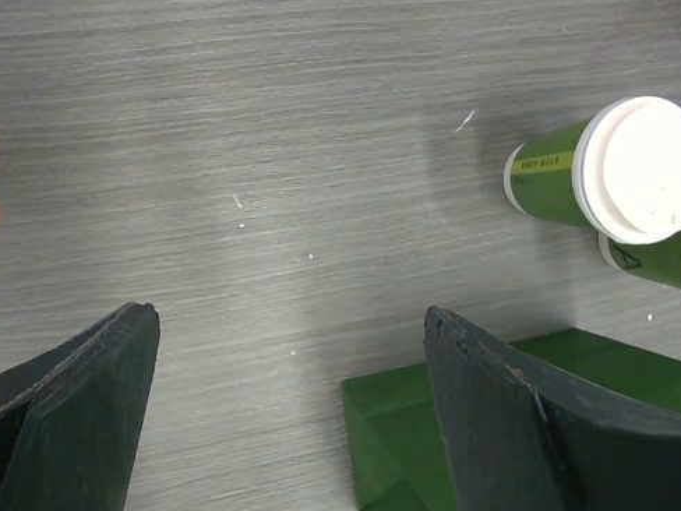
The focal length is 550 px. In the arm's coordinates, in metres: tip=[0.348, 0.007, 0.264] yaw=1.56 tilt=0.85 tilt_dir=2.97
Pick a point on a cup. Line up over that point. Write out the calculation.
Cup: at (627, 173)
Where the gripper would land: (229, 258)
Error right in the image ≈ 0.223 m
Error up in the image ≈ 0.055 m
Image right, in the arm's axes = (cos(yaw), sin(yaw)) = (cos(1.56), sin(1.56)) = (0.011, 1.000)
Image up, in the arm's axes = (-sin(yaw), cos(yaw)) = (-1.000, 0.011)
Move = error right * image right + error up * image up = 0.223 * (0.011, 1.000) + 0.055 * (-1.000, 0.011) = (-0.053, 0.224) m
Target = tip + move = (0.348, 0.007) + (-0.053, 0.224) = (0.295, 0.231) m
Distance to move = sqrt((-0.053)^2 + 0.224^2) = 0.230 m
Lined up before moving (within 0.02 m)? 0.230 >= 0.02, so no
